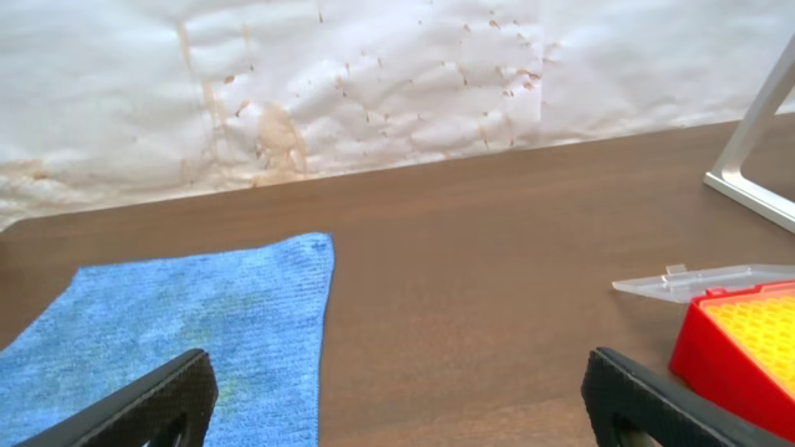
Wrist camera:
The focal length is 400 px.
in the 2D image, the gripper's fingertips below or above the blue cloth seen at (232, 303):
below
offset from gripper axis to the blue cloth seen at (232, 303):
left 6.5 in, down 6.5 in
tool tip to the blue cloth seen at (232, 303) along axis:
9.0 in
